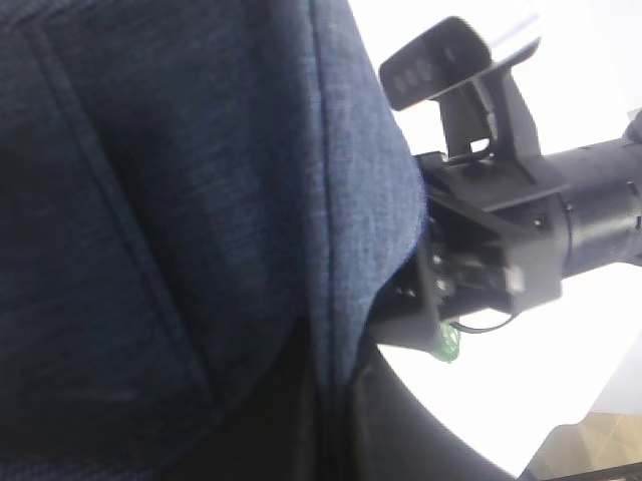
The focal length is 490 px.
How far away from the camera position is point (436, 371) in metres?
0.402

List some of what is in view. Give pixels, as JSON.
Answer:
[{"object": "navy fabric", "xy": [151, 200]}]

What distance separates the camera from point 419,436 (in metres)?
0.071

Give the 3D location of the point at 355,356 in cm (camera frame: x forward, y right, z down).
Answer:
(9.5, 0.7, 2.5)

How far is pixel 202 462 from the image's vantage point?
6.5 cm

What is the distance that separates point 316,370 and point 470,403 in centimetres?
37.6

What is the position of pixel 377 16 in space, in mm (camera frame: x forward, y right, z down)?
(419, 48, -176)

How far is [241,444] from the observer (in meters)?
0.069

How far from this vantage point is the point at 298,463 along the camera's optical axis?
65mm

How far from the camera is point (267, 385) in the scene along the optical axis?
0.087 metres

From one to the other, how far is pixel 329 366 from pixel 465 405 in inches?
14.49

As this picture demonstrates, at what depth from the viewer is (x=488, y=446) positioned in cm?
42.7

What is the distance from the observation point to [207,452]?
0.067m

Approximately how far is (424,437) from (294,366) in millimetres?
30
